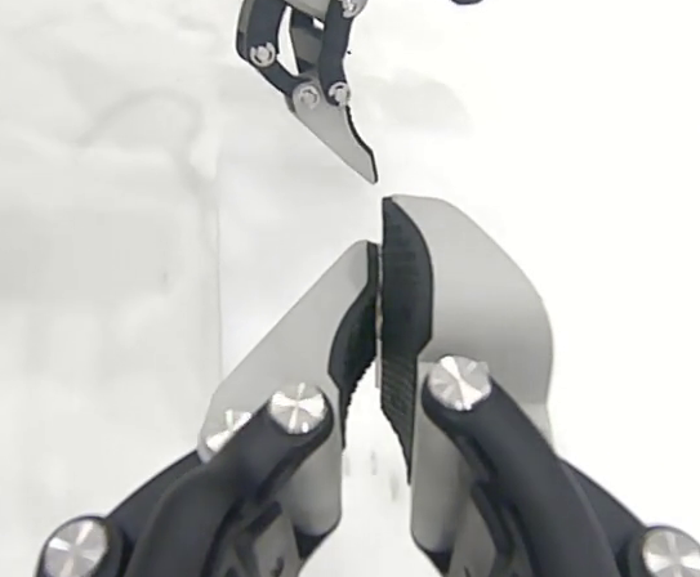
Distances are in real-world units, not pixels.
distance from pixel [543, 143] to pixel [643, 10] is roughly 17.5 cm
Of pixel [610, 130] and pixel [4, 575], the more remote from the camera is pixel [610, 130].
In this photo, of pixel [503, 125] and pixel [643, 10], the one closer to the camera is pixel [503, 125].
